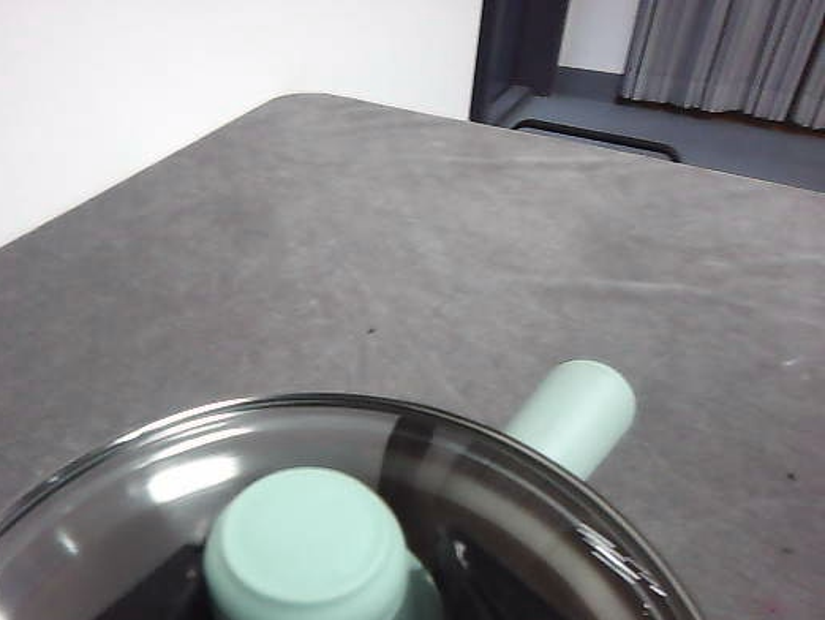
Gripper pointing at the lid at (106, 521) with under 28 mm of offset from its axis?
No.
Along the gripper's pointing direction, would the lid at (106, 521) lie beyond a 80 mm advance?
No.
